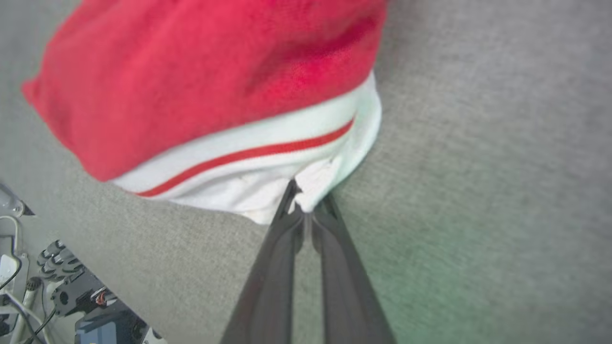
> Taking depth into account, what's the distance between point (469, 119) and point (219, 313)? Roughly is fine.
15 centimetres
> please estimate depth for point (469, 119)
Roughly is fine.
9 centimetres
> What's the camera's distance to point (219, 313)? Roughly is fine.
12 centimetres
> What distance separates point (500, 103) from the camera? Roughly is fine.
9 centimetres
